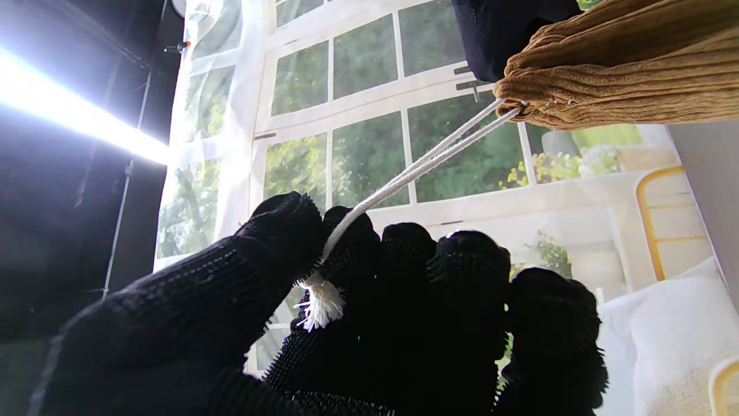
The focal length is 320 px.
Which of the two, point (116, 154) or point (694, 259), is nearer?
point (694, 259)

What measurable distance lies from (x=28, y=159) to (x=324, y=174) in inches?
85.90

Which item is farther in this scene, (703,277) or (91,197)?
(91,197)

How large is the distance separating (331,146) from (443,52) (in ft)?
1.023

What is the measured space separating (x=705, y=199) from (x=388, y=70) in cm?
58.6

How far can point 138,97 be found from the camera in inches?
90.52

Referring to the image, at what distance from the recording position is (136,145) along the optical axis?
6.522 feet

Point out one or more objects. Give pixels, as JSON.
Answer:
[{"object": "doubled cord", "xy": [415, 170]}, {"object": "bag", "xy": [623, 80]}]

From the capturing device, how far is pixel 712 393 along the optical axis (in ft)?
1.299

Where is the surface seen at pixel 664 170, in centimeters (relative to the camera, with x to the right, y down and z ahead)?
(46.7, -7.9, 47.9)

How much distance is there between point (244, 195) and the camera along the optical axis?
0.752m

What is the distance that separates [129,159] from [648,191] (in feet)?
8.465

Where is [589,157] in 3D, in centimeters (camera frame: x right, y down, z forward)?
(37.7, -10.5, 51.7)

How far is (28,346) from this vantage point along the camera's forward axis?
1.772 m

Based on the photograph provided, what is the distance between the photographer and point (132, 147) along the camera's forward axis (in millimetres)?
1977

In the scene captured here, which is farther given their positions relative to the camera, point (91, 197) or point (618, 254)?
point (91, 197)

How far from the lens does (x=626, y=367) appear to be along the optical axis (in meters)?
0.435

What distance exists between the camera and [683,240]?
449mm
